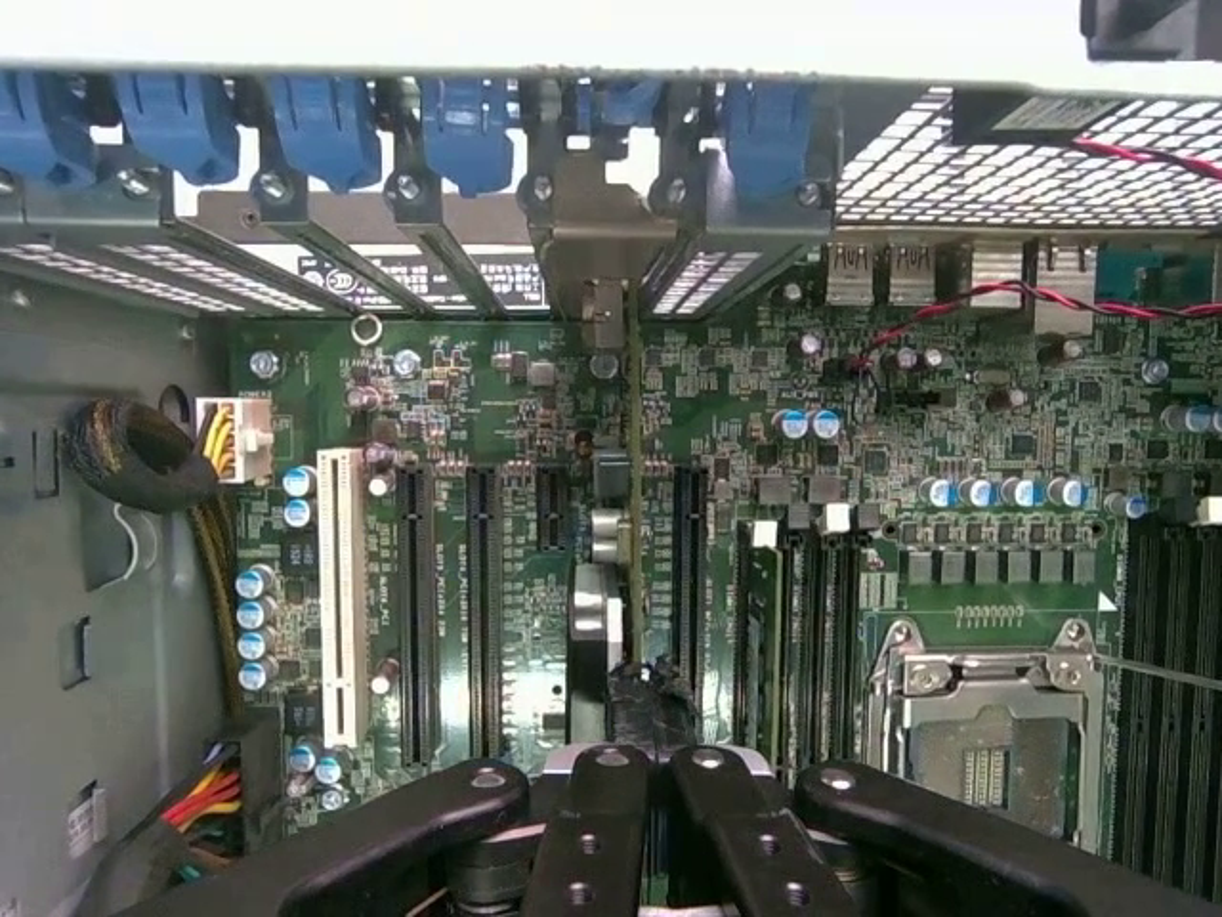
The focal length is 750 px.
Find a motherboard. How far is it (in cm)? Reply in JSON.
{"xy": [863, 535], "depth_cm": 21.8}
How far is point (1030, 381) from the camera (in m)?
0.23
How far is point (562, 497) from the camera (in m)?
0.22
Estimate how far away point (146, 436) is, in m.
0.17
